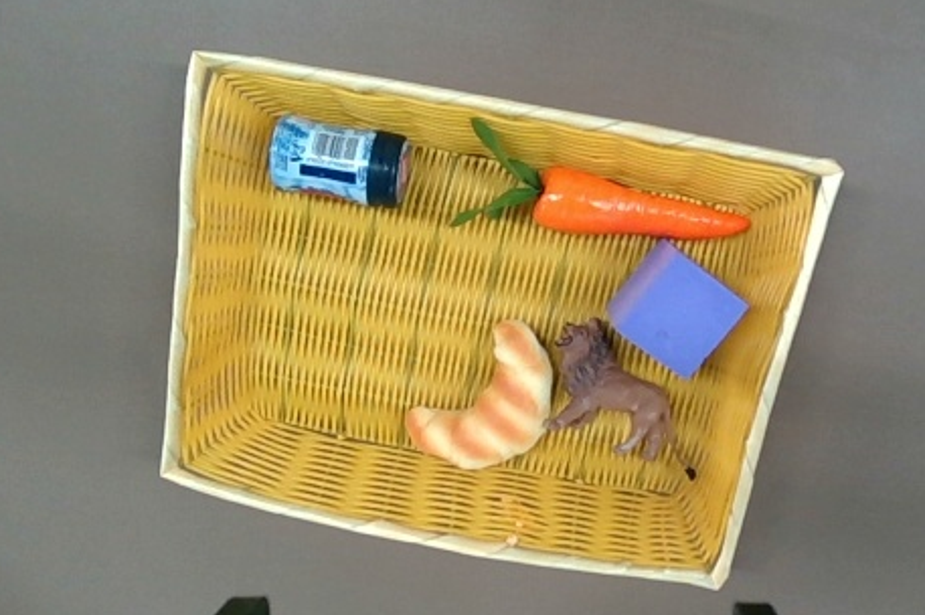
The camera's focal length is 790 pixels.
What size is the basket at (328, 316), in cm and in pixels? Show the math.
Real span ~ 38.0 cm
Opposite edges: (177, 272), (777, 380)
Apparent span = sqrt((777 - 177)**2 + (380 - 272)**2) = 610 px
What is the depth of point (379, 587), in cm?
60.8
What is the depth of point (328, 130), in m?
0.48
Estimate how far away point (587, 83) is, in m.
0.52
